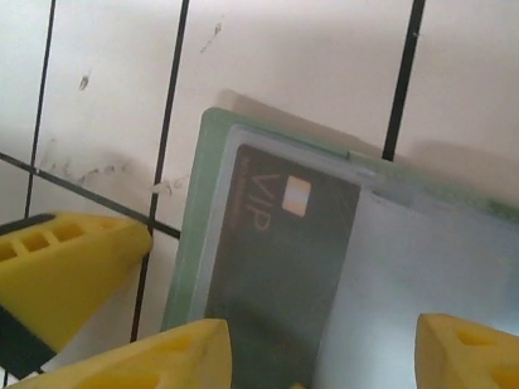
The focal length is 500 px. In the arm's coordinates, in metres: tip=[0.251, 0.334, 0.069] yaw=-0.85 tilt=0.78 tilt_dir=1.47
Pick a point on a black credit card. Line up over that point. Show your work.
Black credit card: at (290, 212)
Where the gripper would land: (431, 294)
Offset right in the image ≈ -0.045 m
Offset up in the image ≈ 0.023 m
Image right, in the arm's axes = (cos(yaw), sin(yaw)) = (cos(-0.85), sin(-0.85)) = (0.660, -0.751)
Image up, in the arm's axes = (-sin(yaw), cos(yaw)) = (0.751, 0.660)
Move = offset right × image right + offset up × image up = -0.045 × (0.660, -0.751) + 0.023 × (0.751, 0.660) = (-0.012, 0.049) m
New position = tip + move = (0.251, 0.334) + (-0.012, 0.049) = (0.239, 0.383) m
Length of the move = √((-0.012)² + 0.049²) = 0.050 m
Lined up before moving (within 0.02 m)? 0.050 ≥ 0.02, so no
